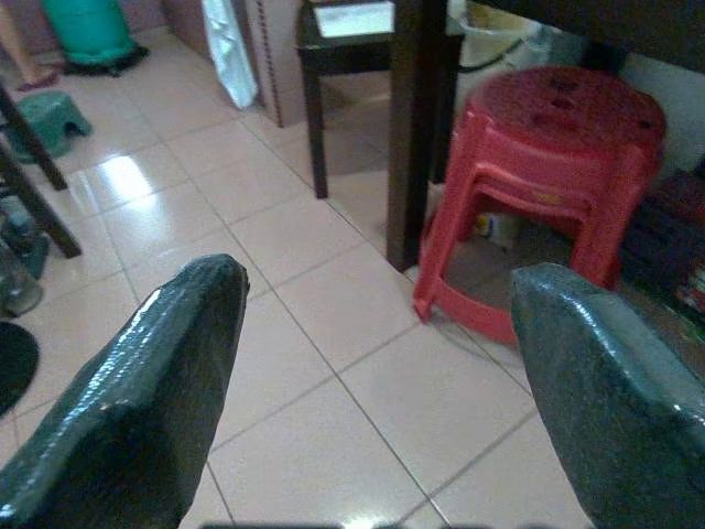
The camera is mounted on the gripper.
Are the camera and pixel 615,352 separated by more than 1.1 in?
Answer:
Yes
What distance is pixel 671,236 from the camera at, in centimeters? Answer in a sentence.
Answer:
Pixel 671,236 appears at a camera distance of 91 cm.
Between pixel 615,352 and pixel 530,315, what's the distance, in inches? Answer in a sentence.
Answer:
The distance separating pixel 615,352 and pixel 530,315 is roughly 1 in.
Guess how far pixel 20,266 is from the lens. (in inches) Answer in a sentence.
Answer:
The camera sees pixel 20,266 at a depth of 40 in.
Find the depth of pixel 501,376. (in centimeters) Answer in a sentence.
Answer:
The estimated depth of pixel 501,376 from the camera is 86 cm.
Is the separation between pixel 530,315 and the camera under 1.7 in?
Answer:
No
